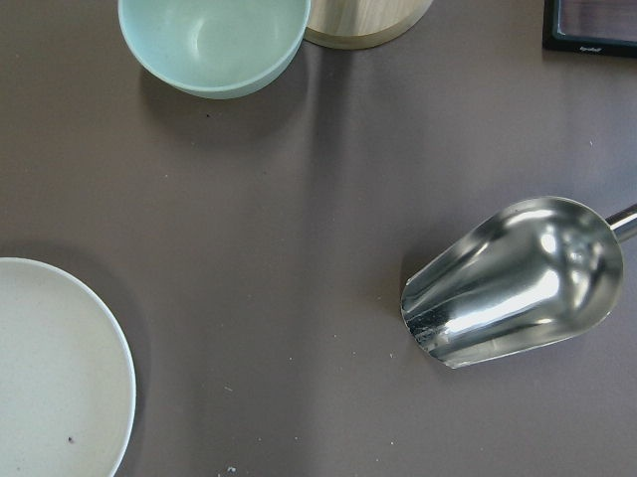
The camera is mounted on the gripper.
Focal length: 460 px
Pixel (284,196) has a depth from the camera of 0.361m.
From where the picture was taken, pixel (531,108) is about 0.363m away.
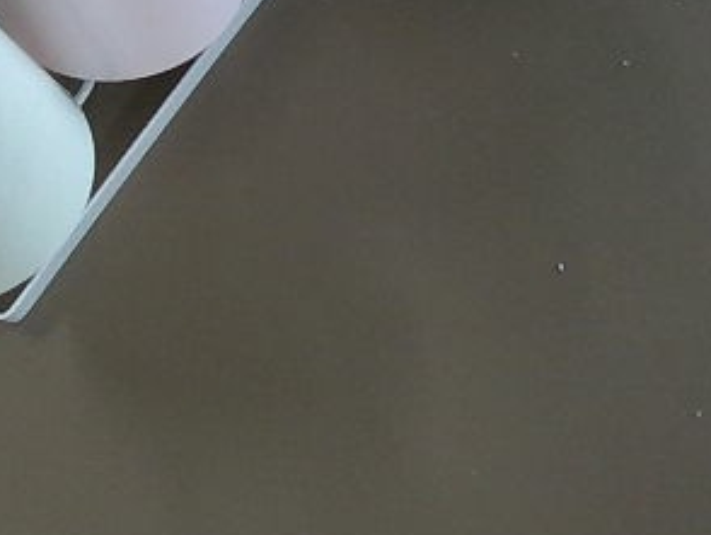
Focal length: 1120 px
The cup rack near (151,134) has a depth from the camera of 0.385m.
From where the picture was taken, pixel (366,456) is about 0.376m away.
